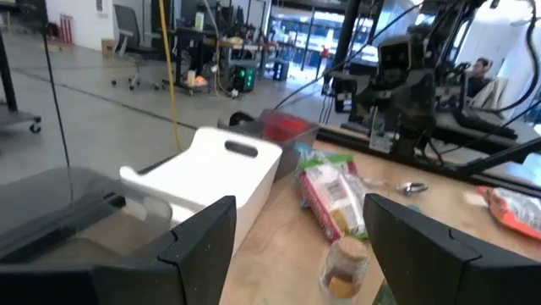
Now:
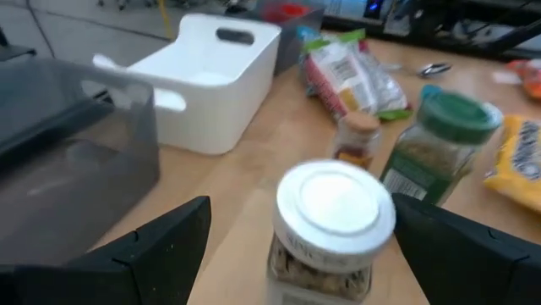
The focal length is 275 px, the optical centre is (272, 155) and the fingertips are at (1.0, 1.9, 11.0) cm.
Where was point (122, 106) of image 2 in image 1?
[136, 214]
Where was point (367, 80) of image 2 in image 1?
[355, 201]
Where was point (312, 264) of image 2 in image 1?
out of view
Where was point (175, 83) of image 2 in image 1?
[190, 203]
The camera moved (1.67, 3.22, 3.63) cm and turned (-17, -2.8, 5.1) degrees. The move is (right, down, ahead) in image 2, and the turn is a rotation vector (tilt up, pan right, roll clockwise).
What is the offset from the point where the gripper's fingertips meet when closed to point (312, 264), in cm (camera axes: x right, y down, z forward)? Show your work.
Match in image 1: out of view, so can't triangulate
Depth by eye ≈ 9.2 cm
Right of the camera = (x − centre x) × depth / focal length = (312 − 272) × 9.2 / 275 = 1.3 cm
Down from the camera = (y − centre y) × depth / focal length = (264 − 155) × 9.2 / 275 = 3.6 cm
From the fingertips = (right, down, depth) − fingertips = (1.3, 3.6, 9.2) − (1.0, 1.9, 11.0) = (0.3, 1.7, -1.8) cm
Between the fingers? maybe
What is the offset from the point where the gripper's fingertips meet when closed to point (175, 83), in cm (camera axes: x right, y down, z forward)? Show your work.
Match in image 1: (190, 203)
Lens distortion: small
Without the rotation = (190, 203) rotated by (17, 2.8, -5.1) degrees = (206, 127)
Shift in y = 127 − 83 = 44 px
Pixels from centre = 127 − 155 = -28 px
Depth = (focal length × move down − pixels from centre × move ahead) / shift = (275 × 3.22 − (-28) × 3.63) / 44 = (885.5 − (-101.64)) / 44 = 987.14 / 44 = 22.4 cm
Right of the camera = (x − centre x) × depth / focal length = (175 − 272) × 22.4 / 275 = -7.9 cm
Down from the camera = (y − centre y) × depth / focal length = (83 − 155) × 22.4 / 275 = -5.9 cm
From the fingertips = (right, down, depth) − fingertips = (-7.9, -5.9, 22.4) − (1.0, 1.9, 11.0) = (-8.9, -7.8, 11.4) cm
Between the fingers? no
